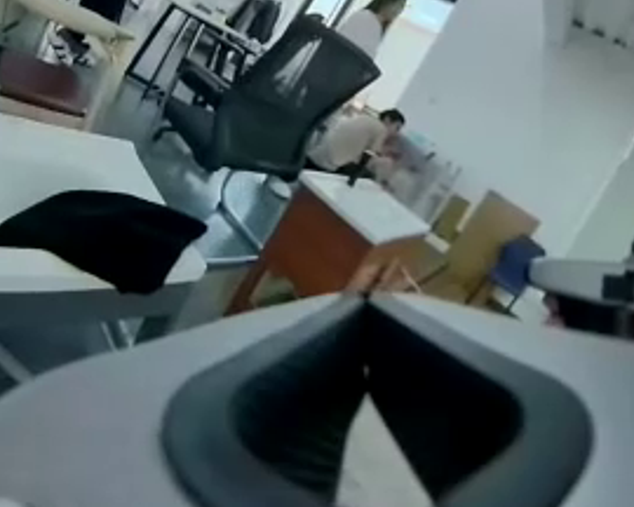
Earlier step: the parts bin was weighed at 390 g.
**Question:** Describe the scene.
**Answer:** A tilted indoor view shows a room with white walls, tables and a black mesh-backed office chair. A dark cloth-like item lies on a white table to the left, and two people are in the background. The gripper's dark, grey-edged fingers fill the bottom of the view.

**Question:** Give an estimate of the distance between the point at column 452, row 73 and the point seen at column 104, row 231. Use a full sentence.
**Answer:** The distance of the point at column 452, row 73 from the point seen at column 104, row 231 is about 383 centimetres.

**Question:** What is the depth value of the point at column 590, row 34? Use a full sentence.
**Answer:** The camera sees the point at column 590, row 34 at a depth of 248 centimetres.

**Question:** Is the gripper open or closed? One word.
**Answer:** Closed

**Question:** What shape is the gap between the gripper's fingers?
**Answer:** Roughly triangular

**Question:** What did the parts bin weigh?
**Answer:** The parts bin weighed 390 g.

